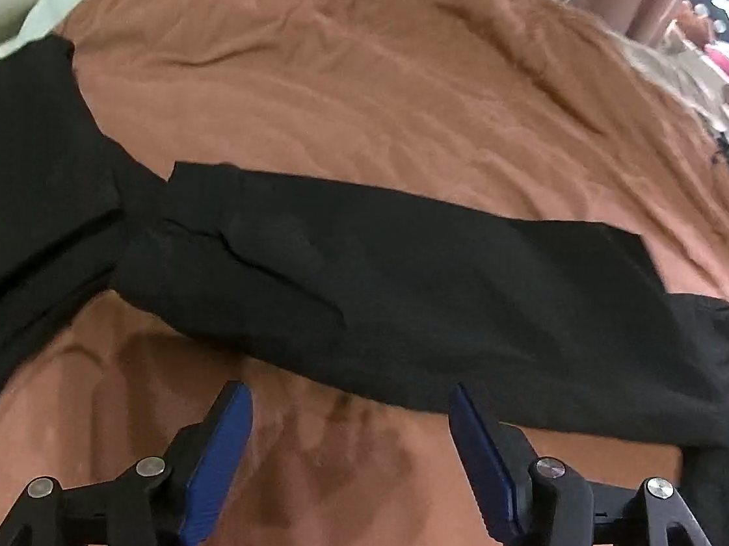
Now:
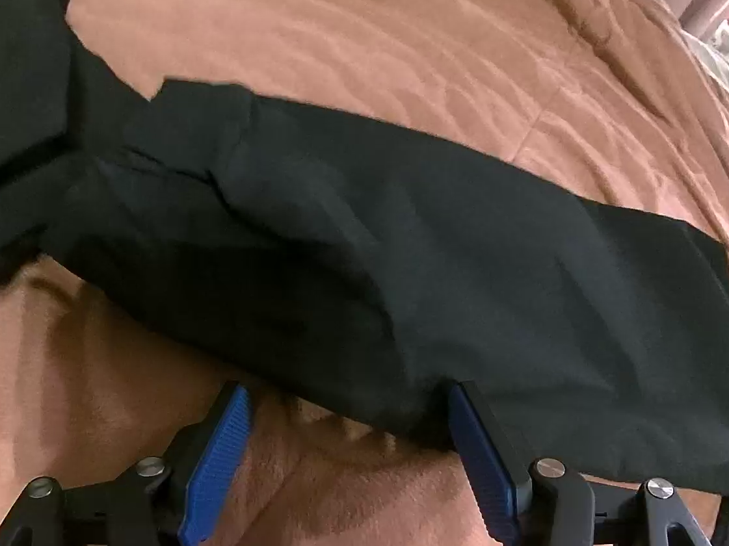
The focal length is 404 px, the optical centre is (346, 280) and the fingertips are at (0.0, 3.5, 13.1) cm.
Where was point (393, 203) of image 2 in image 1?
[351, 244]
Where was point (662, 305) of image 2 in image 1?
[591, 295]
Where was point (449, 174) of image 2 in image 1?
[387, 214]
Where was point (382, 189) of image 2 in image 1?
[343, 234]
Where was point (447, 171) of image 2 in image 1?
[385, 213]
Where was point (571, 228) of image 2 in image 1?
[496, 245]
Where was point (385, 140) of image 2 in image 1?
[341, 196]
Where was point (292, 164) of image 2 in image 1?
[275, 221]
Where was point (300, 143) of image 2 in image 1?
[279, 205]
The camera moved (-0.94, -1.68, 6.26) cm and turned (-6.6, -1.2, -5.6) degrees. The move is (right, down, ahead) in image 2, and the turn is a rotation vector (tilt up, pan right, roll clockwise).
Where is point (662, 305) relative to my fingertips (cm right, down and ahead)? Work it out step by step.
Same point in image 1: (591, 295)
Lens distortion: too large to triangulate
Estimated depth ~ 17.0 cm
Right of the camera ~ 17.3 cm
Down from the camera ~ 1.3 cm
From the fingertips = (right, down, depth) - fingertips = (17.3, 1.3, 17.0) - (0.0, 3.5, 13.1) = (17.3, -2.2, 3.9) cm
If I closed now, would that point be between the fingertips? no
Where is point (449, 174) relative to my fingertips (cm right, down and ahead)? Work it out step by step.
Same point in image 1: (387, 214)
Lens distortion: too large to triangulate
Estimated depth ~ 16.7 cm
Right of the camera ~ 4.5 cm
Down from the camera ~ -4.6 cm
From the fingertips = (right, down, depth) - fingertips = (4.5, -4.6, 16.7) - (0.0, 3.5, 13.1) = (4.5, -8.1, 3.6) cm
If I closed now, would that point be between the fingertips? no
